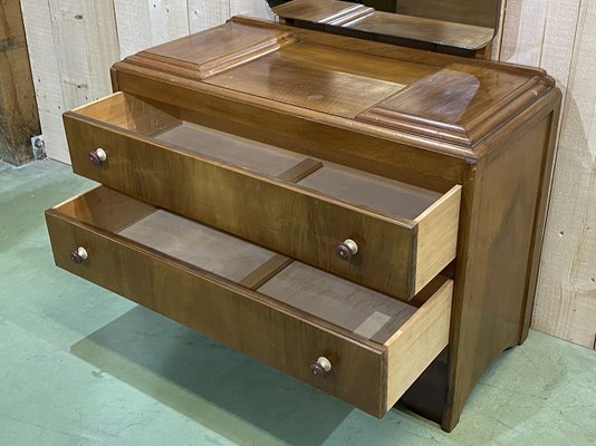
**Along its longest axis, how long is the light wood drawer box at pixel x=253, y=297? Answer in feet. A rough figure will do.**
3

**please estimate depth for the light wood drawer box at pixel x=253, y=297
Answer in feet. A rough figure will do.**
9

**What length does the drawer front at pixel x=269, y=209 have? Answer in feet. A rough figure will do.**
3

